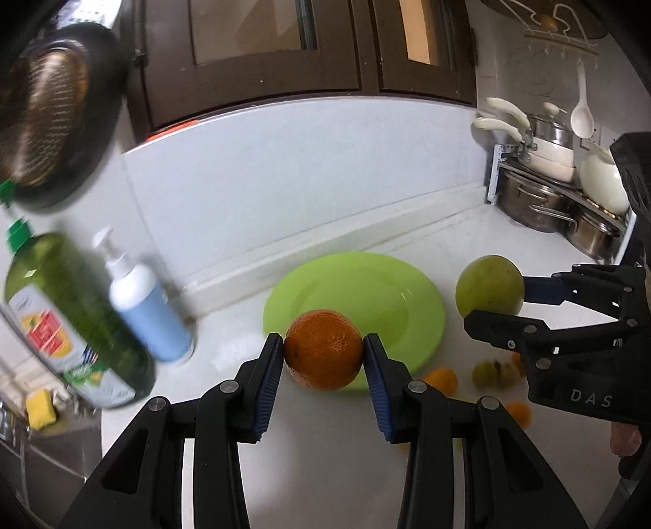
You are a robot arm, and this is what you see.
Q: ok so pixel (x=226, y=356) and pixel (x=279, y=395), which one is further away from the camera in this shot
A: pixel (x=226, y=356)
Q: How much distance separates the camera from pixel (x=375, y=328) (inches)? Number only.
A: 11.0
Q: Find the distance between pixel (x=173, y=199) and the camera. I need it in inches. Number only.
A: 9.7
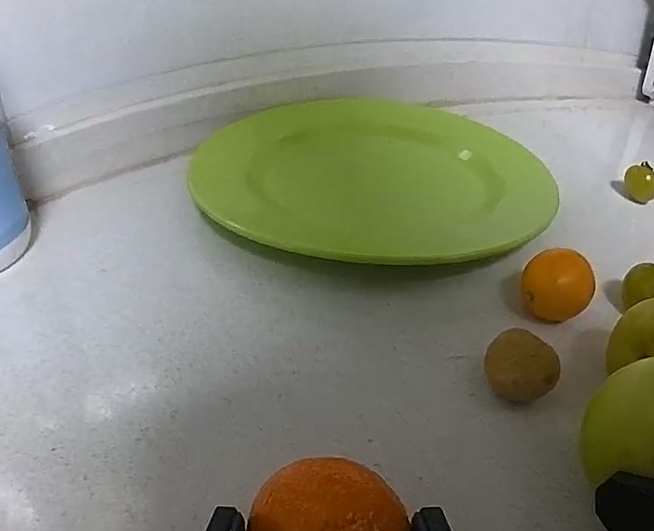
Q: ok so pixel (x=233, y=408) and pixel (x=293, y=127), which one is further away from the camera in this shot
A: pixel (x=293, y=127)
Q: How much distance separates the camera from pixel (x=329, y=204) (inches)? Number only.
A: 11.4
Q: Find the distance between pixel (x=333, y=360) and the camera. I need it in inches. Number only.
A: 7.9
